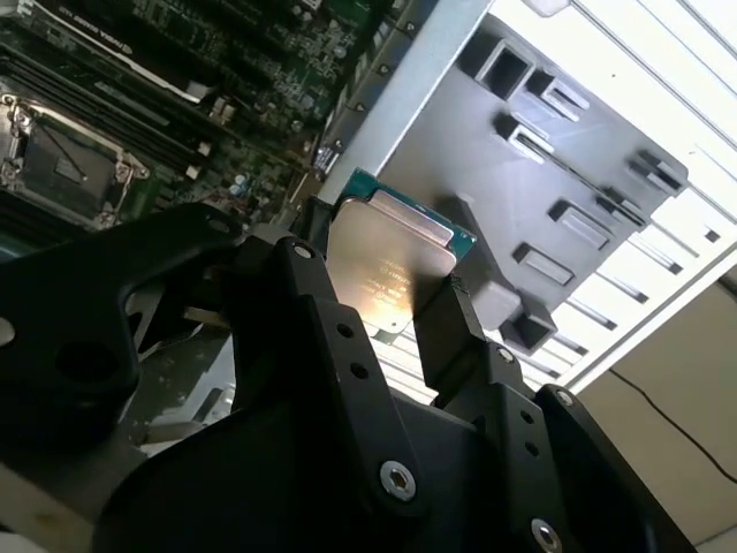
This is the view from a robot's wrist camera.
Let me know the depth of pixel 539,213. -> 15.1 inches
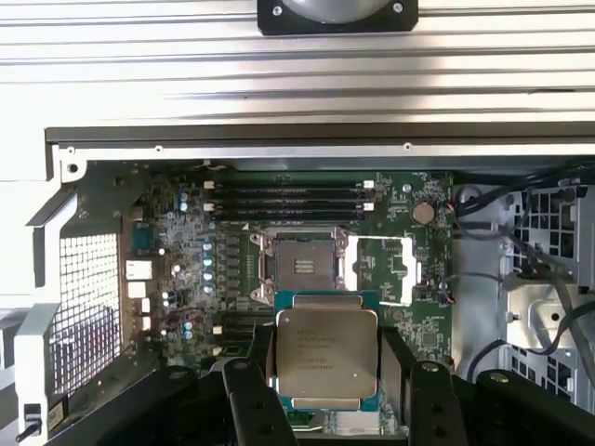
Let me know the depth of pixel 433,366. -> 4.3 inches
